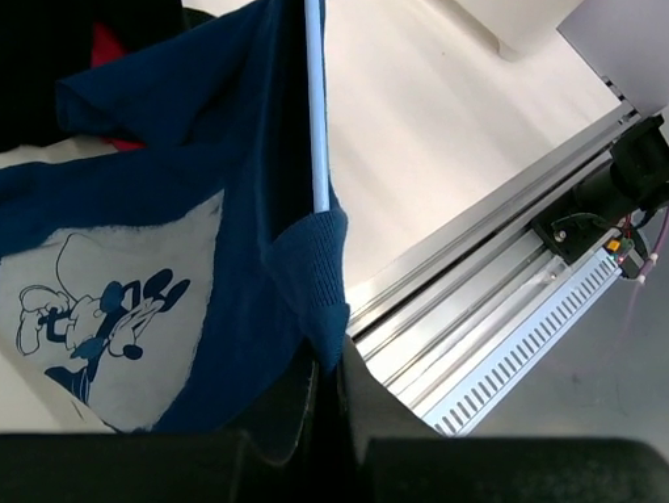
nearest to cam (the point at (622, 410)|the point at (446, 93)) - the point at (622, 410)
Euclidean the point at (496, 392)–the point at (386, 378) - 0.12 m
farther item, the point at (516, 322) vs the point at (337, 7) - the point at (337, 7)
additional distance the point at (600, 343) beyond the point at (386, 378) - 0.10 m
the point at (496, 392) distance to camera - 0.49 m
